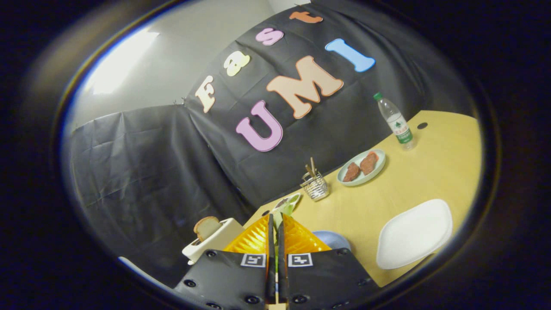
Depth of the toaster located at (211,241) from the viewer? Measure in millimeters. A rough figure will do.
Answer: 280 mm.
Compute the depth of the spot at (223,239) in camera coordinates. Measure in millimeters. A rough figure will do.
Answer: 310 mm.
How far does the camera sit from the spot at (312,213)? Measure in millimeters. A rough figure will do.
Answer: 461 mm.
What distance is the spot at (227,108) from the camera at? Measure in millimeters. A rough figure will do.
Answer: 1009 mm.
